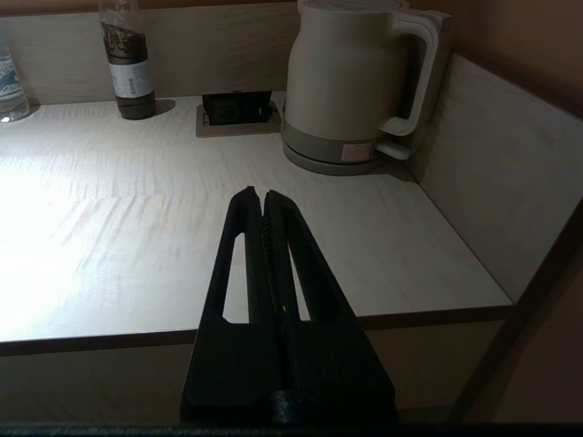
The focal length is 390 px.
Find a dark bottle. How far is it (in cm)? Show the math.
Pixel: (126, 77)
Edge pixels: (108, 61), (147, 54)
Apparent size = sqrt((147 - 108)**2 + (61 - 54)**2) = 40 px
Physical size ~ 6.1 cm
Distance from the camera = focal length * physical size / apparent size = 390 * 6.1 / 40 = 59.5 cm
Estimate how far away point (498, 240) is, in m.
0.359
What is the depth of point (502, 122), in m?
0.336
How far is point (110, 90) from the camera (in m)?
0.725
